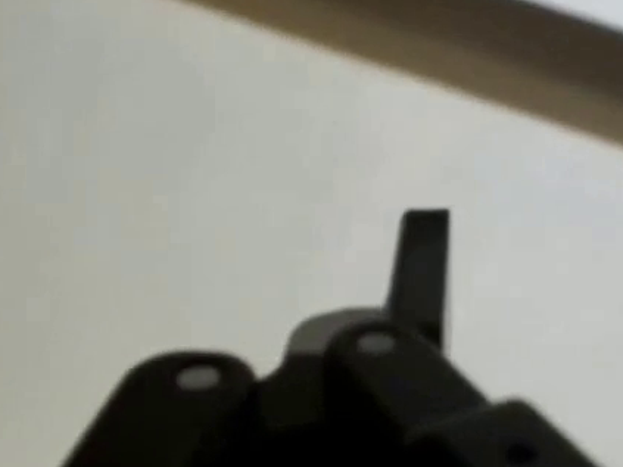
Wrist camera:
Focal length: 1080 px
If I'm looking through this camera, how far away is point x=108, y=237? 225mm
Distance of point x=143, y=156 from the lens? 220mm
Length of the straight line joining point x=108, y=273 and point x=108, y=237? 7mm
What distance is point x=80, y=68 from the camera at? 220mm
